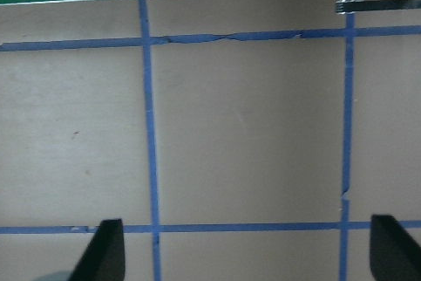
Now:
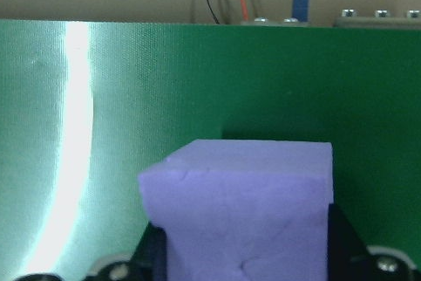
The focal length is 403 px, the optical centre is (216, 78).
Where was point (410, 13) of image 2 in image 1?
out of view
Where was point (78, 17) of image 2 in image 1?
out of view
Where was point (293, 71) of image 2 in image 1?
out of view
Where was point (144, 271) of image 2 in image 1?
on the gripper
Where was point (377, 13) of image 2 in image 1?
out of view
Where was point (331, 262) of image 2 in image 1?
on the gripper
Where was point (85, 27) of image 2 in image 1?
out of view
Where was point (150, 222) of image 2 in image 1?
on the gripper
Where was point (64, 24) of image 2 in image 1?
out of view
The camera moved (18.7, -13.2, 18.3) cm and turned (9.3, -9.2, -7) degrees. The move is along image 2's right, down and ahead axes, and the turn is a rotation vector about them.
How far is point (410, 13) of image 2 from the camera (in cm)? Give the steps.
Match in image 1: out of view, so can't triangulate
Estimated depth ≈ 24.5 cm
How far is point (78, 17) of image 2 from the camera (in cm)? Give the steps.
Match in image 1: out of view, so can't triangulate
Estimated depth ≈ 29.5 cm
